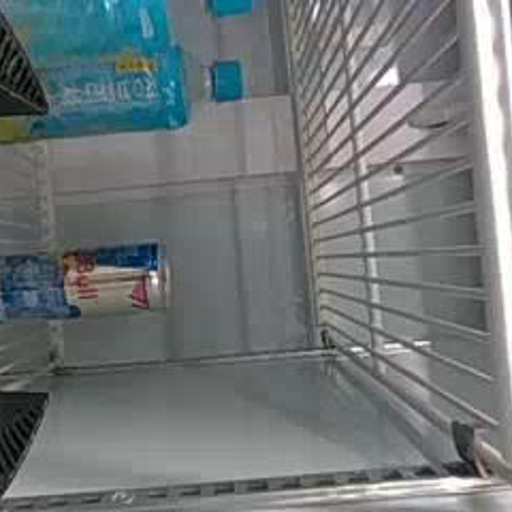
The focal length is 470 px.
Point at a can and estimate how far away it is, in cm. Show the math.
Location: (97, 282)
Edges: (72, 250), (79, 315)
Size in pixels = sqrt((79 - 72)**2 + (315 - 250)**2) = 65 px
Actual size ~ 4.8 cm
Distance = focal length * actual size / size in pixels = 470 * 4.8 / 65 = 34.7 cm
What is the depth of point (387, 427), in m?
0.253
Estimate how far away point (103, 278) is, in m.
0.329
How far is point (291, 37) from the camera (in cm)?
49.7
